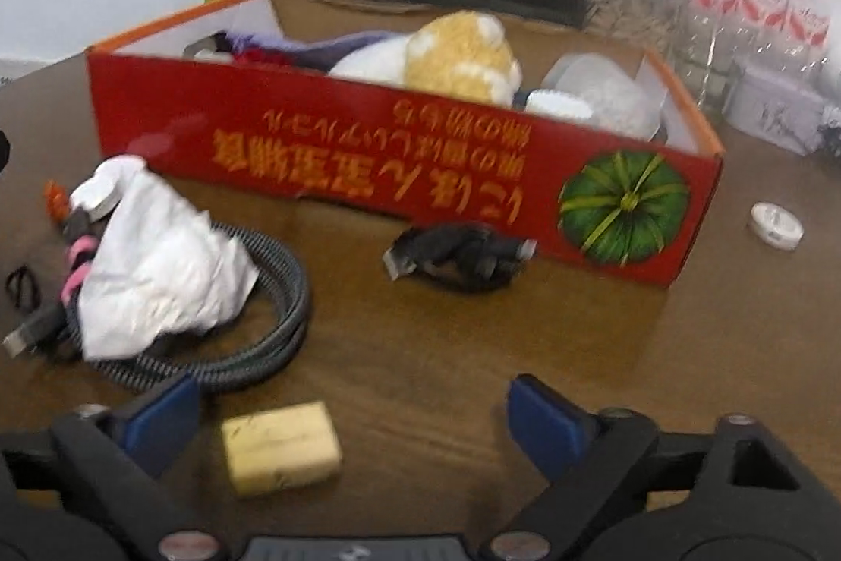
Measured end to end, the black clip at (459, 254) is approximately 5.7 centimetres.
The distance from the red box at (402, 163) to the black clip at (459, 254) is 4.8 centimetres.
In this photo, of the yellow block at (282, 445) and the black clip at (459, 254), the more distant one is the black clip.
